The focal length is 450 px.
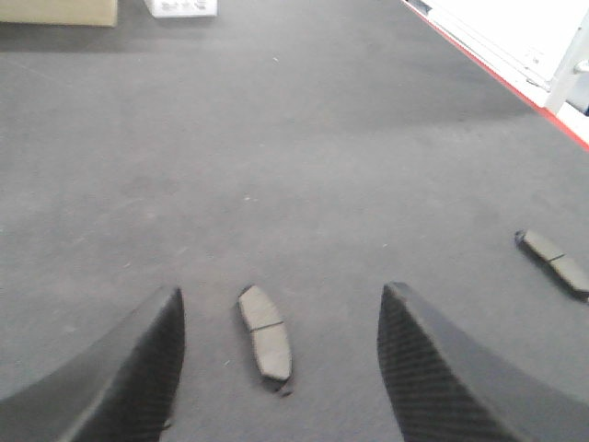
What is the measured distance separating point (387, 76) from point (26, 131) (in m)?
0.638

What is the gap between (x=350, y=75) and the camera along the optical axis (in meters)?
0.884

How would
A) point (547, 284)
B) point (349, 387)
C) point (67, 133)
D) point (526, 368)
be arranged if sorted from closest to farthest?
point (349, 387) < point (526, 368) < point (547, 284) < point (67, 133)

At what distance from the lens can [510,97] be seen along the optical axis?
35.20 inches

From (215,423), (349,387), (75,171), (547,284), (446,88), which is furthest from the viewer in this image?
(446,88)

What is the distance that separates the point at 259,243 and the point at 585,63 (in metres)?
0.709

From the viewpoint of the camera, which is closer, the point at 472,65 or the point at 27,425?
the point at 27,425

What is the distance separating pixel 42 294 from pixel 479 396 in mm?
456

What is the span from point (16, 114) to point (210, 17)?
19.90 inches

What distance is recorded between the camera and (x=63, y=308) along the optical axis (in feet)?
1.417

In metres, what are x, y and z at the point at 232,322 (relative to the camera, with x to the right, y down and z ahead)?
(-0.049, 0.118, 0.442)

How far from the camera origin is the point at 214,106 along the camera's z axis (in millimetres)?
734

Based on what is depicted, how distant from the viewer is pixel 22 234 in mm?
491

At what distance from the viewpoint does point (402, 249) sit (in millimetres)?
545

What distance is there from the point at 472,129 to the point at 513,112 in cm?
12.8

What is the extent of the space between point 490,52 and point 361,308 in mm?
809

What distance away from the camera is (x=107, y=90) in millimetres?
728

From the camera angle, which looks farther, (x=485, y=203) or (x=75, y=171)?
(x=485, y=203)

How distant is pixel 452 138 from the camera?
751mm

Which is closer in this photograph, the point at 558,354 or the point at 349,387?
the point at 349,387

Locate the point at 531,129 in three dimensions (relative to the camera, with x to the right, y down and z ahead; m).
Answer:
(0.441, -0.127, 0.809)

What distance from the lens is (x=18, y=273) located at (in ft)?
1.492

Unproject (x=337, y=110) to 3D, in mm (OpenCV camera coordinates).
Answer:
(94, -156, 777)
